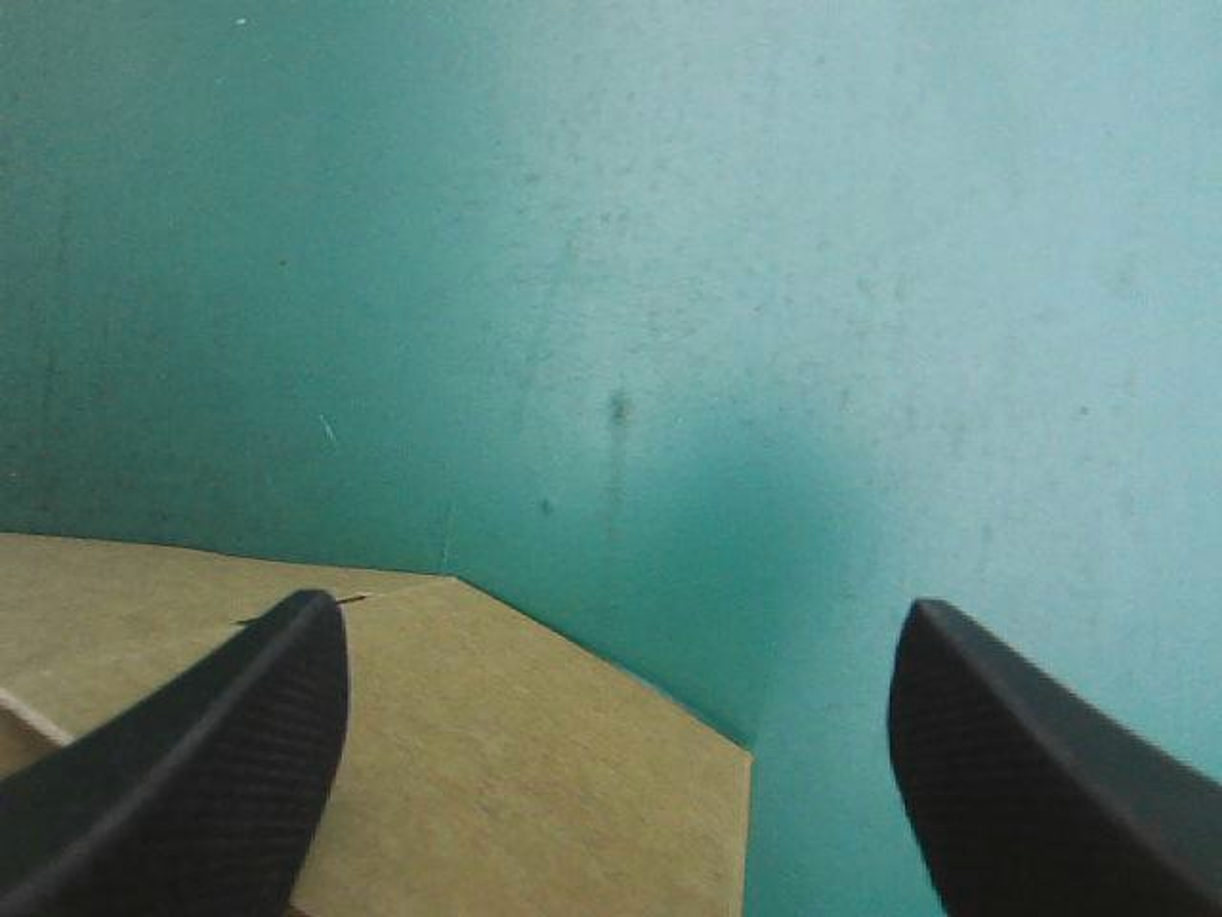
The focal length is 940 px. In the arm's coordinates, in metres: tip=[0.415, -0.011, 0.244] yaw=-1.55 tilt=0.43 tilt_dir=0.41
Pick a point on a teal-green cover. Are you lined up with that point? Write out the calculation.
Teal-green cover: pixel (764, 287)
Spot straight below the gripper: (704, 538)
Gap right in the picture: about 0.017 m
Gap up in the picture: about 0.078 m
Picture right, in the arm's axes = (cos(yaw), sin(yaw)) = (cos(-1.55), sin(-1.55)) = (0.021, -1.000)
Picture up, in the arm's axes = (-sin(yaw), cos(yaw)) = (1.000, 0.021)
Move = gap right * picture right + gap up * picture up = 0.017 * (0.021, -1.000) + 0.078 * (1.000, 0.021) = (0.078, -0.015) m
Target = tip + move = (0.415, -0.011) + (0.078, -0.015) = (0.493, -0.026) m
Distance to move = sqrt(0.078^2 + (-0.015)^2) = 0.079 m
Lined up (within 0.02 m)? 0.079 >= 0.02, so no
